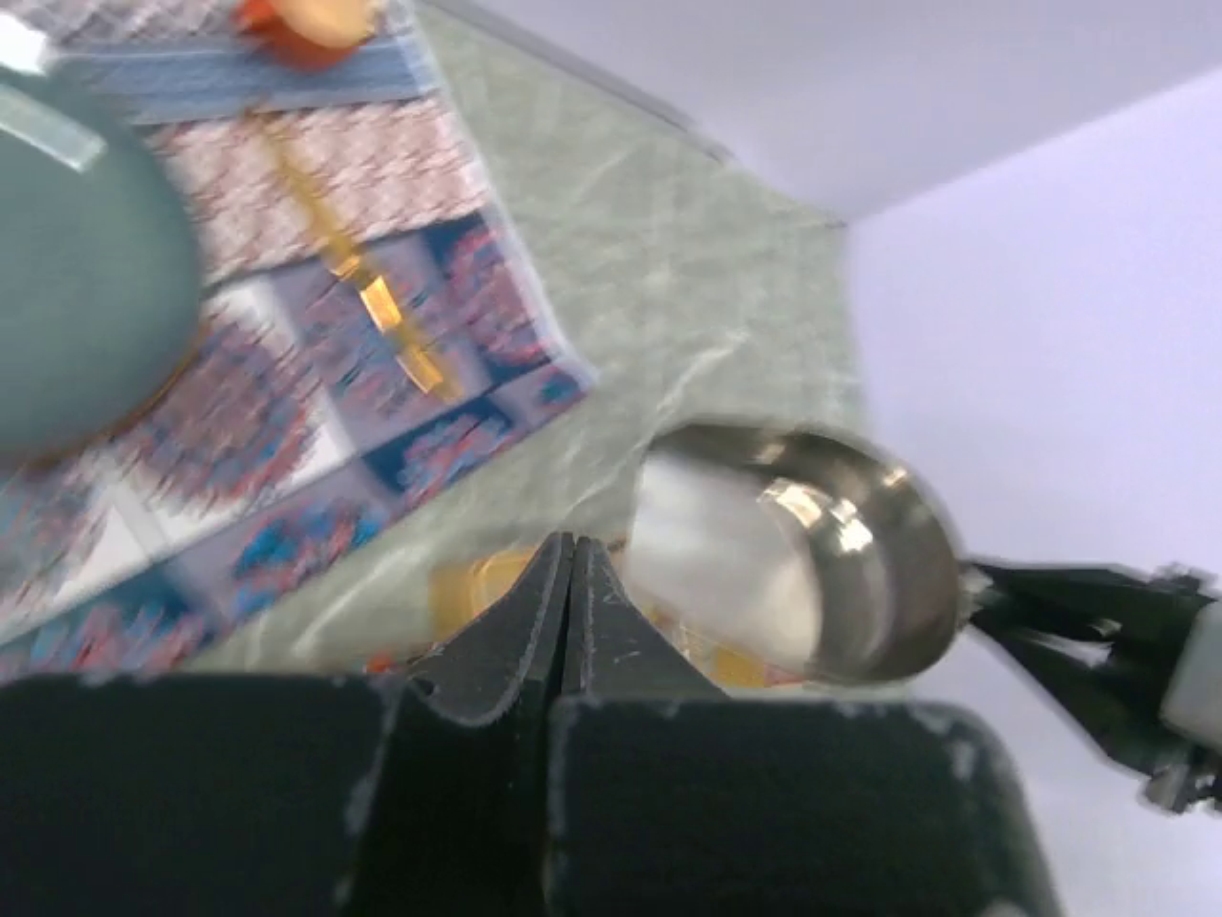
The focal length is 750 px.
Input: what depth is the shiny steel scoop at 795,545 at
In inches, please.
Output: 13.9
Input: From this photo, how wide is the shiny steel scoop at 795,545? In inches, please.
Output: 4.5
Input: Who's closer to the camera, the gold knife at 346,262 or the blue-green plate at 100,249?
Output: blue-green plate
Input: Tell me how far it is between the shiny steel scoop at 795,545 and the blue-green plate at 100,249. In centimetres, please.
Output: 36.4
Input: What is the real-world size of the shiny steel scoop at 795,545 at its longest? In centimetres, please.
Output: 16.4
